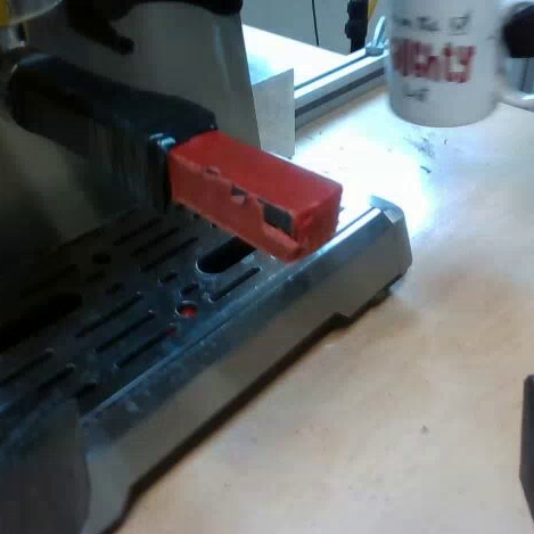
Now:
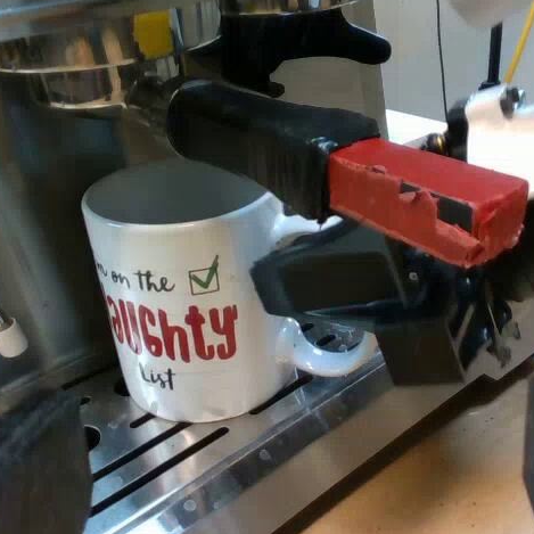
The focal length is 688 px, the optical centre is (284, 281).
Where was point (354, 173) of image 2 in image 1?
[191, 172]
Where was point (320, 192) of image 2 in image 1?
[162, 187]
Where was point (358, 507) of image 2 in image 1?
[223, 440]
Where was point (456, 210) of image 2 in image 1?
[278, 215]
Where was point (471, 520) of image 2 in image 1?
[324, 444]
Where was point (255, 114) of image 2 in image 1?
[96, 100]
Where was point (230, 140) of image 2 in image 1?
[73, 124]
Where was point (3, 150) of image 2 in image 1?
out of view
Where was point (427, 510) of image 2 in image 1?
[285, 438]
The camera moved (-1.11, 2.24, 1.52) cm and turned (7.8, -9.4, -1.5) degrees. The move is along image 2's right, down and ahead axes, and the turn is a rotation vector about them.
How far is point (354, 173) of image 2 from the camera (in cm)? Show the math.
Same point in image 1: (191, 172)
Lens distortion: small
With the camera's turn undone = (191, 172) rotated by (-7.8, 9.4, 1.5) degrees = (307, 266)
Disparity in y = 266 - 173 = 93 px
Pixels from centre = 266 - 281 = -15 px
Depth = (focal length × move down - pixels from centre × move ahead) / disparity = (688 × 2.24 - (-15) × 1.52) / 93 = (1541.12 - (-22.8)) / 93 = 1563.92 / 93 = 16.8 cm
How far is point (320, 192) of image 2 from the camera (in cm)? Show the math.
Same point in image 1: (162, 187)
Lens distortion: small
With the camera's turn undone = (162, 187) rotated by (-7.8, 9.4, 1.5) degrees = (278, 281)
Disparity in y = 281 - 192 = 89 px
Pixels from centre = 281 - 281 = 0 px
Depth = (focal length × move down - pixels from centre × move ahead) / disparity = (688 × 2.24 - 0 × 1.52) / 89 = (1541.12 - 0) / 89 = 1541.12 / 89 = 17.3 cm
